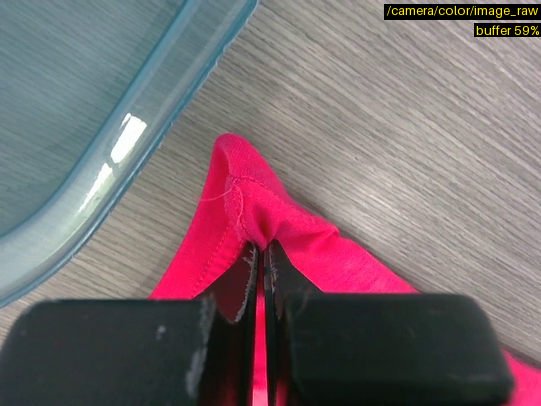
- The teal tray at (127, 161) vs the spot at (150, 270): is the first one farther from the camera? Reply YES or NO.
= NO
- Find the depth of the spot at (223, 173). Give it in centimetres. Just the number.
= 14.6
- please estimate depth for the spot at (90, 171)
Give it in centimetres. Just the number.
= 7.3
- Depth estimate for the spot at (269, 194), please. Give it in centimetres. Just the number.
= 14.4
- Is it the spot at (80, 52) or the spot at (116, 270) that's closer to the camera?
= spot at (80, 52)
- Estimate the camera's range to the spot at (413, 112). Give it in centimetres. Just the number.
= 15.4
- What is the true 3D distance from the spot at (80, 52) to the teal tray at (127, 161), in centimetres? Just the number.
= 9.5
